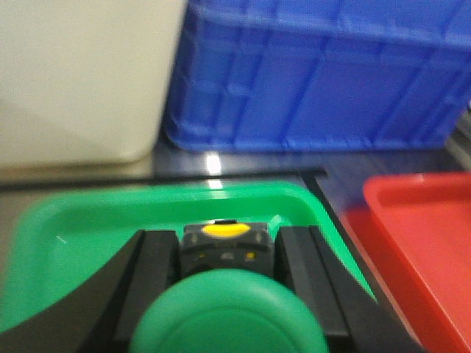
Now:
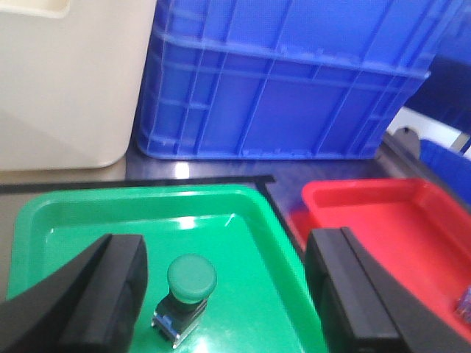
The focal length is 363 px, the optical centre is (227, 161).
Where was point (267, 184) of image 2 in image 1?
[318, 180]
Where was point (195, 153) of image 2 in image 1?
[233, 143]
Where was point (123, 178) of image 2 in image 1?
[150, 173]
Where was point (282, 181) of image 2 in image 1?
[336, 175]
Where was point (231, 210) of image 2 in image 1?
[275, 211]
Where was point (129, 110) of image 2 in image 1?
[156, 95]
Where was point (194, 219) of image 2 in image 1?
hidden
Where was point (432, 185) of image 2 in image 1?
out of view
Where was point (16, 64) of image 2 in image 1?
[15, 41]
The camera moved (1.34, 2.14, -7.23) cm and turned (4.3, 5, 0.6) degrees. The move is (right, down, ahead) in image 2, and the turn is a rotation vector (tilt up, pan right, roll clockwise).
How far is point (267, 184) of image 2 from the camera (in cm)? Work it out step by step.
Same point in image 1: (318, 180)
Lens distortion: small
Without the rotation = (318, 180) rotated by (-4.3, -5, -0.6) degrees = (286, 206)
Shift in y = 206 - 184 = 22 px
Pixels from centre = 206 - 161 = 45 px
Depth = (focal length * move down - pixels from centre * move ahead) / shift = (363 * 2.14 - 45 * (-7.23)) / 22 = (776.82 - (-325.35)) / 22 = 1102.17 / 22 = 50.1 cm
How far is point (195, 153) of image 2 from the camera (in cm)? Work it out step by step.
Same point in image 1: (233, 143)
Lens distortion: small
Without the rotation = (233, 143) rotated by (-4.3, -5, -0.6) degrees = (201, 170)
Shift in y = 170 - 153 = 17 px
Pixels from centre = 170 - 161 = 9 px
Depth = (focal length * move down - pixels from centre * move ahead) / shift = (363 * 2.14 - 9 * (-7.23)) / 17 = (776.82 - (-65.07)) / 17 = 841.89 / 17 = 49.5 cm
